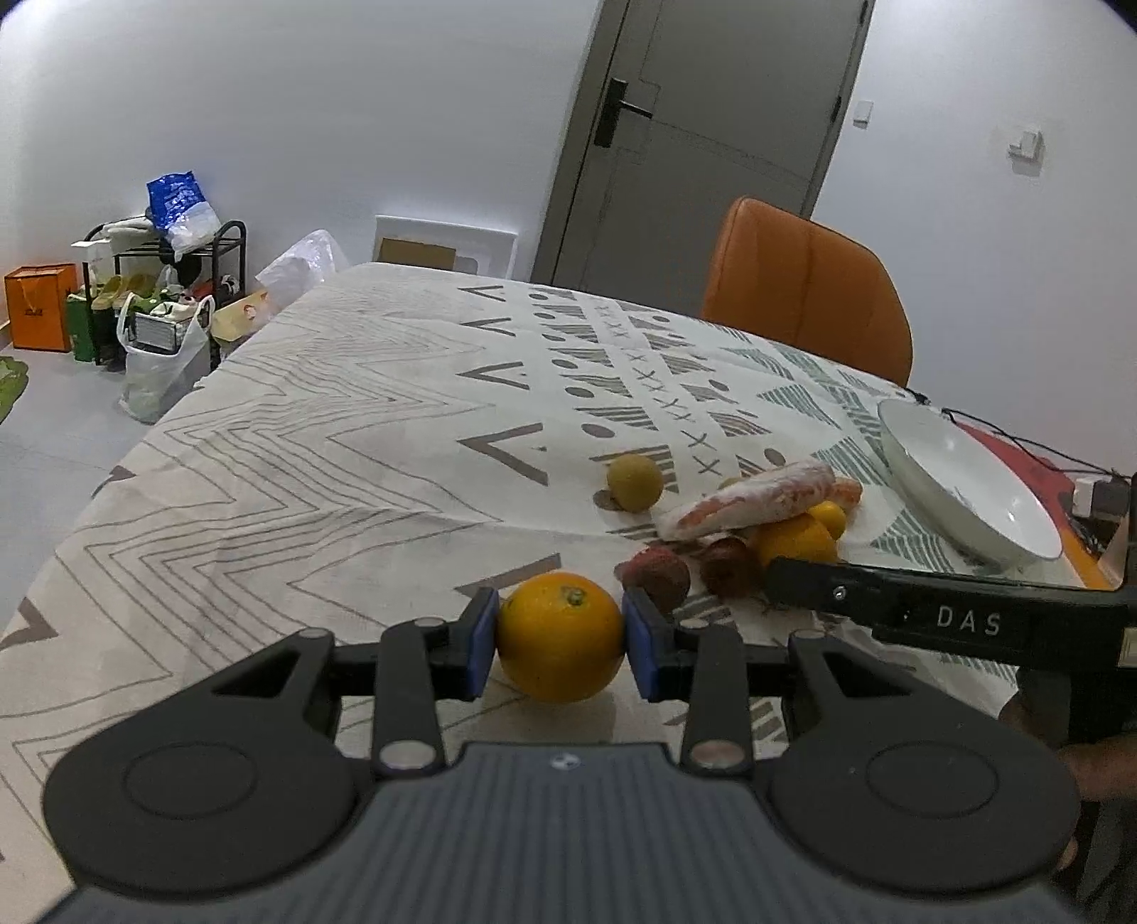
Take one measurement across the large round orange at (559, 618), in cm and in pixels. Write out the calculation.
Actual size: about 3.5 cm
Endpoints: (559, 571), (559, 702)
Apparent size = 702 - 571 = 131 px
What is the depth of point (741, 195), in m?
1.521
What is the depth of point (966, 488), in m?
0.381
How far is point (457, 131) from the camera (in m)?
1.342
